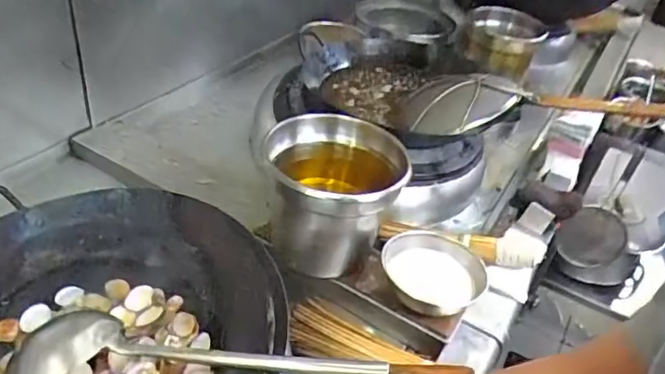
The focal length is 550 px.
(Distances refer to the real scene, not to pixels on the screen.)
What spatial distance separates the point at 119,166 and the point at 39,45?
1.280 ft

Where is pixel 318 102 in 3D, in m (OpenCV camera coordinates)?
(-0.032, -0.192, 1.241)

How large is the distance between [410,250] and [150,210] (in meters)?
0.428

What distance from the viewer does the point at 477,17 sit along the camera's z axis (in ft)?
5.507

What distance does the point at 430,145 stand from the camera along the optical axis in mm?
1111

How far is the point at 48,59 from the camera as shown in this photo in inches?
50.87

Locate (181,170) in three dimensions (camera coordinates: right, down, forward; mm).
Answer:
(-316, -34, 1147)

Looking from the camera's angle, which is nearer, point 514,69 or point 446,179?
point 446,179

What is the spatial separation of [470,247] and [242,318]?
43.2cm

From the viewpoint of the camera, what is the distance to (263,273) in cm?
74.9

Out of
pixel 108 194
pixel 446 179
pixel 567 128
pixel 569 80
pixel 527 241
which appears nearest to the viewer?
pixel 108 194

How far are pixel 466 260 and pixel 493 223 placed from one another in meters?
0.286

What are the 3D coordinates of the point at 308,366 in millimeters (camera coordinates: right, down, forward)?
(-25, 190, 580)

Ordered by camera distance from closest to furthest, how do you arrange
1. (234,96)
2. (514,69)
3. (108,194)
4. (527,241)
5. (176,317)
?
1. (176,317)
2. (108,194)
3. (527,241)
4. (234,96)
5. (514,69)

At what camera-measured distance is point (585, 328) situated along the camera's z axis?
2.044 metres

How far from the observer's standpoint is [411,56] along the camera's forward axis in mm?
1414

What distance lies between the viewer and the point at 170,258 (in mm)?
817

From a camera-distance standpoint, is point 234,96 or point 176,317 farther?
point 234,96

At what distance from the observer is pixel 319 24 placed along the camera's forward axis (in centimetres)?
159.8

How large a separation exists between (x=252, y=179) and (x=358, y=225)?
321 mm

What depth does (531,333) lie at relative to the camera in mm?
1984

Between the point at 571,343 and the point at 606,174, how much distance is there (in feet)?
2.595

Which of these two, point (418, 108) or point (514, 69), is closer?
point (418, 108)
